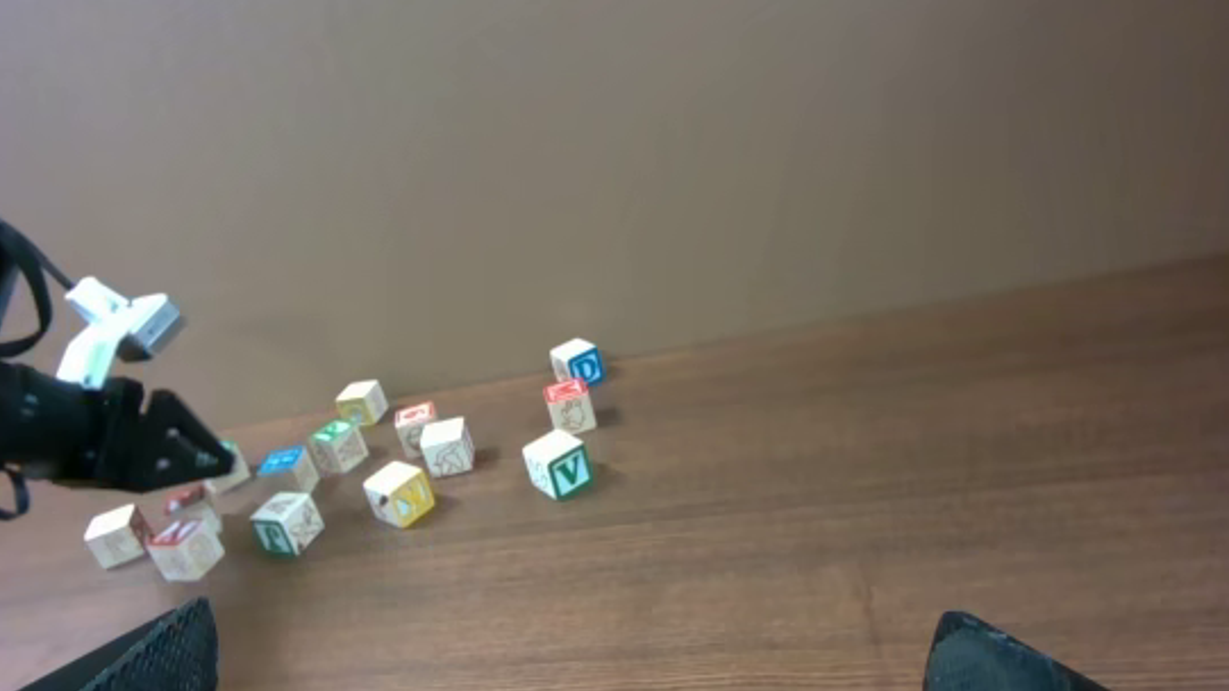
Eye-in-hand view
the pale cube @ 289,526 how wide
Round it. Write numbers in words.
Four centimetres.
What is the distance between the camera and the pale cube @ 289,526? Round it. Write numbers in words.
Forty-seven centimetres.
